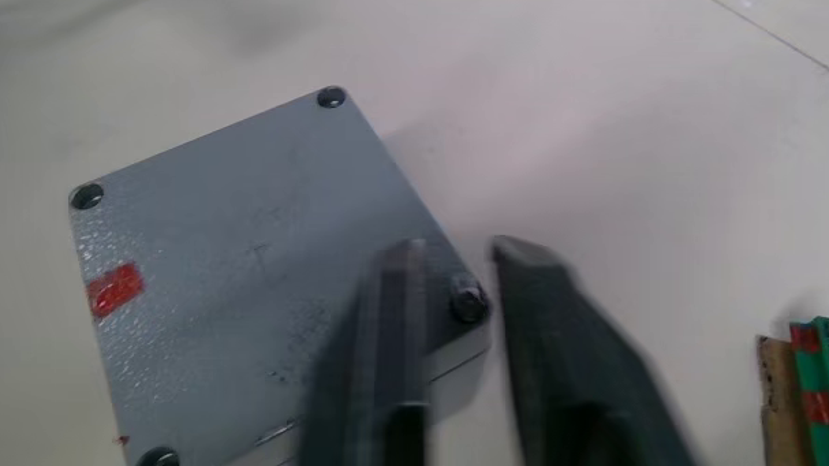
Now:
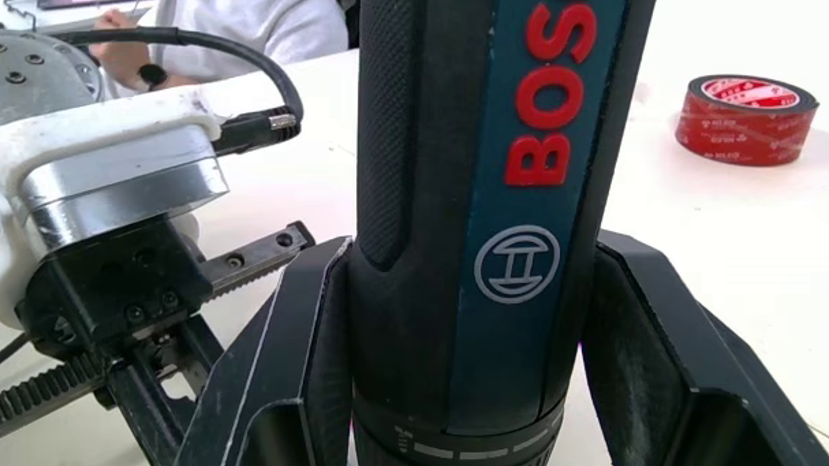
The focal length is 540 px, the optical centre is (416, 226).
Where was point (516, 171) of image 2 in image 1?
moved
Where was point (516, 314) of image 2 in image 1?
moved
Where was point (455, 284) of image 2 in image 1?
moved
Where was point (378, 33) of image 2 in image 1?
moved
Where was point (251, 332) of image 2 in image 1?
on the gripper
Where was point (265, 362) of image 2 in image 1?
on the gripper
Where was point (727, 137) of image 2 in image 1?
out of view
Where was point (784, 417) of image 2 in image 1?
on the gripper
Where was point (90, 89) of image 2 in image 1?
out of view
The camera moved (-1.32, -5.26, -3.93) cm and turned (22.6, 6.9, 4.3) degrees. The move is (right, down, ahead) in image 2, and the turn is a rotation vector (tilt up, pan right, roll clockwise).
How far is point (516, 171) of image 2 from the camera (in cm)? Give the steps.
In image 1: it moved, so can't triangulate
Estimated depth ~ 6.3 cm
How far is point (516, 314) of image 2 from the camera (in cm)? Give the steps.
In image 1: it moved, so can't triangulate
Estimated depth ~ 7.1 cm
